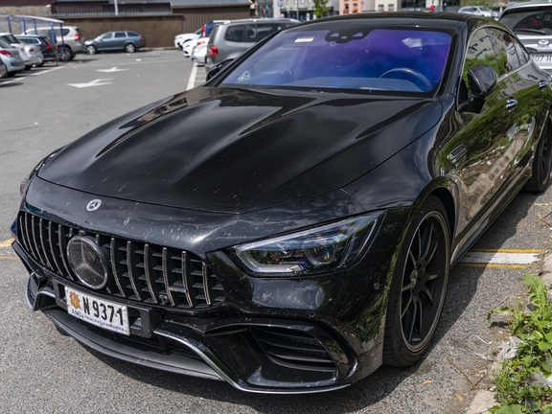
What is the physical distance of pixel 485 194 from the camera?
144 inches

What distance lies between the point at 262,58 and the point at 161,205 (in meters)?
2.21

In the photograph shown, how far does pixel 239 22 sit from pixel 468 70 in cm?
1375

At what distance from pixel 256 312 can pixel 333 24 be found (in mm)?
2699

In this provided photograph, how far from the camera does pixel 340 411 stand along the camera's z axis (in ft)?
8.58

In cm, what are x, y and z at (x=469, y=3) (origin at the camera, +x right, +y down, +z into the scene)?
(1484, -1565, 4701)

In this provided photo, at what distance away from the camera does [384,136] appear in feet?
9.45

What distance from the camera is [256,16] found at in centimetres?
5870

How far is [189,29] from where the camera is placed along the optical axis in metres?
50.5

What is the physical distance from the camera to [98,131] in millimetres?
3598

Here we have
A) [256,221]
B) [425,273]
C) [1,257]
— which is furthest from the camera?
[1,257]

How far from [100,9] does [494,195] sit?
5538 cm

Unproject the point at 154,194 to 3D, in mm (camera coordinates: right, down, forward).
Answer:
(-514, -55, 2606)

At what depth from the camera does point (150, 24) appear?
48579 millimetres

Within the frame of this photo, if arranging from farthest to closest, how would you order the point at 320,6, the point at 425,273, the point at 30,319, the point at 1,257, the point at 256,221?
the point at 320,6 → the point at 1,257 → the point at 30,319 → the point at 425,273 → the point at 256,221

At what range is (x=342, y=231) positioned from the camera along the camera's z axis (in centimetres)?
236

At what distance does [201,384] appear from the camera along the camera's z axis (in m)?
2.83

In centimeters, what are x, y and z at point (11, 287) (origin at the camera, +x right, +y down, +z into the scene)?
(-170, 52, 396)

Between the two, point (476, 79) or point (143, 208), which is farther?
point (476, 79)

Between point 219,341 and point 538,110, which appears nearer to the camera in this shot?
point 219,341

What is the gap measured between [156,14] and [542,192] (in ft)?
158

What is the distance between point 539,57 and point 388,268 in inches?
284

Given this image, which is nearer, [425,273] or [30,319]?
[425,273]
